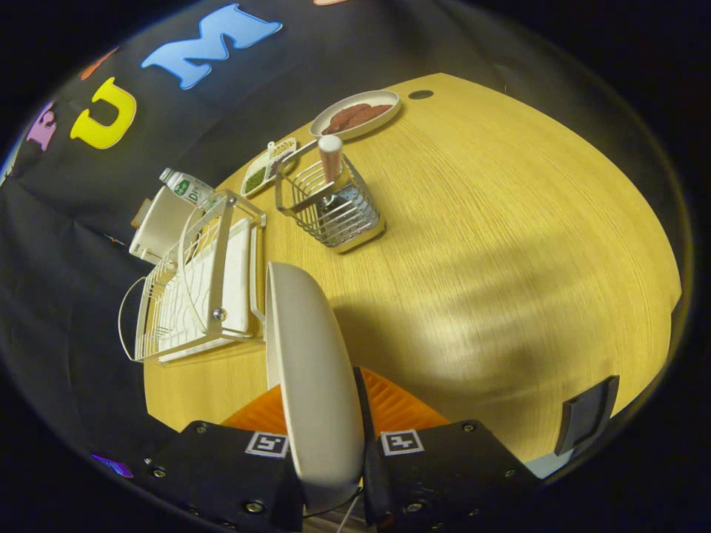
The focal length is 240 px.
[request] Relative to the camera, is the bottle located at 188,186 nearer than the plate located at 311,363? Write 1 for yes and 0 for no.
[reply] 0
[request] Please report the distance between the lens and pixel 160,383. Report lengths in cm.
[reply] About 37.2 cm.
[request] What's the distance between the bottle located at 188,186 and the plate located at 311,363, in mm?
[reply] Close to 531 mm.
